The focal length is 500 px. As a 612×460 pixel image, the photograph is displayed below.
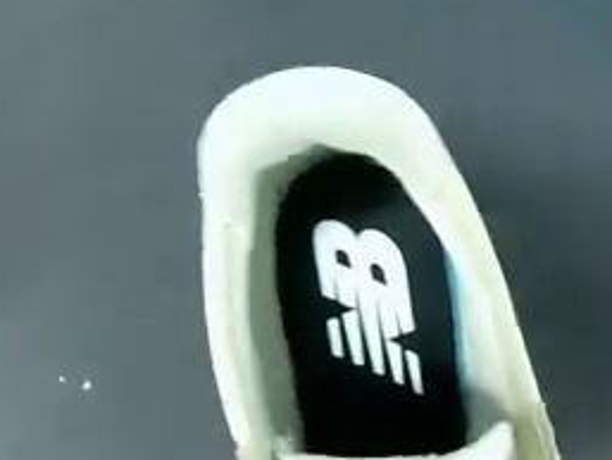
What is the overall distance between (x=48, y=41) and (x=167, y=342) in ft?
0.563

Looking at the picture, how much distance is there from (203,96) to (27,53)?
0.378 ft

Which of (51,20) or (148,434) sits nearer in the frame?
(148,434)

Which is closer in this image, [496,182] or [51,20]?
[496,182]

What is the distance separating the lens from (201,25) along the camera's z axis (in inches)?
8.67

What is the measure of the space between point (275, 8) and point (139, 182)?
0.097 meters

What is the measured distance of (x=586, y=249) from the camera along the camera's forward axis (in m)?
0.191

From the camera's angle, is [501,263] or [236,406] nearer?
[236,406]

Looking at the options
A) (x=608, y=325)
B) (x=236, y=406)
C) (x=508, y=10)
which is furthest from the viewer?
(x=508, y=10)

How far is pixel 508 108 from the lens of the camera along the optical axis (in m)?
0.202

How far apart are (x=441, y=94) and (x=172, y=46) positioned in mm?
123

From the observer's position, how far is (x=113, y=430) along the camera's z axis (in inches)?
8.09

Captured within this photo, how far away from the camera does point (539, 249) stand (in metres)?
0.194

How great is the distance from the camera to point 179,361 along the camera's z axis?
205 mm

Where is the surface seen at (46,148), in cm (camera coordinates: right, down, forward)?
(-12.7, -4.6, 22.3)

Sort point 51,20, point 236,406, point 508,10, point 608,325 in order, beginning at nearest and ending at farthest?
point 236,406 → point 608,325 → point 508,10 → point 51,20

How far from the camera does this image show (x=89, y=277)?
0.214 meters

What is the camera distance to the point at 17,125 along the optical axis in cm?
22.7

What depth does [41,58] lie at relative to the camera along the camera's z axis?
0.230 meters

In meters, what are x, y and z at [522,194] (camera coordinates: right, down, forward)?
(0.088, -0.018, 0.197)

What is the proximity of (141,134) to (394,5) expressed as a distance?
123 millimetres

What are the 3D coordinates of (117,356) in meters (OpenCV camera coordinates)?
(-0.085, 0.051, 0.208)

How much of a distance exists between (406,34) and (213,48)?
0.084 m
